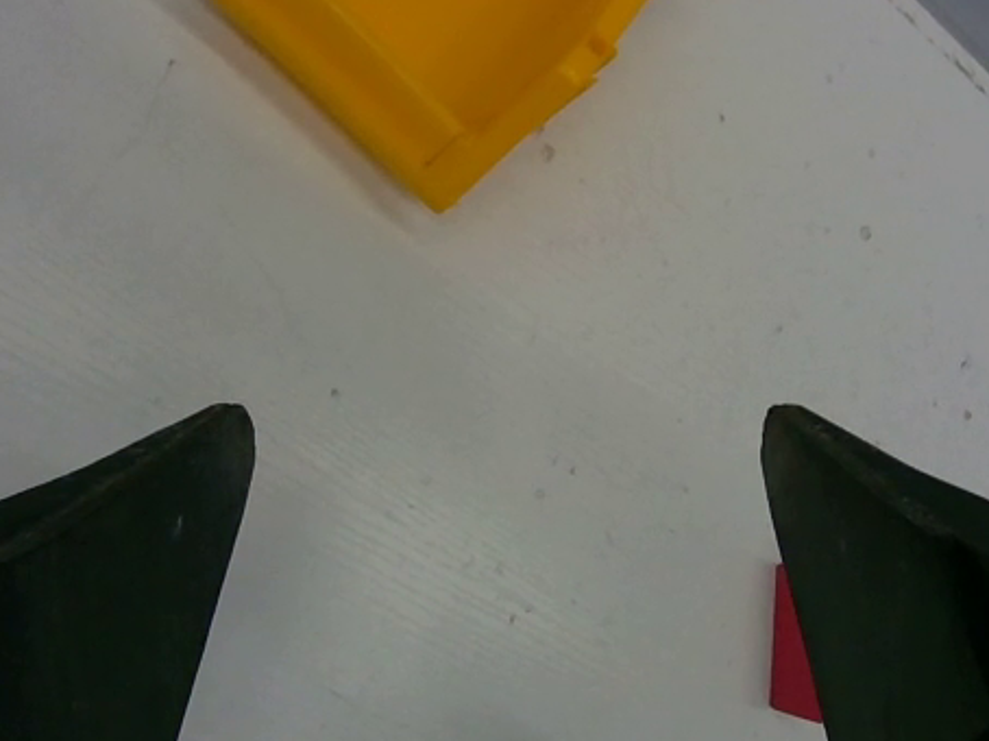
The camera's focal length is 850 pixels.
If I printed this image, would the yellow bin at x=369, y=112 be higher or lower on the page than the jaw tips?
The yellow bin at x=369, y=112 is higher in the image.

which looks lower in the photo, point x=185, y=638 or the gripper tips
In the photo, point x=185, y=638 appears lower than the gripper tips.

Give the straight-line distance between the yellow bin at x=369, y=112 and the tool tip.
About 17.1 cm from the yellow bin at x=369, y=112.

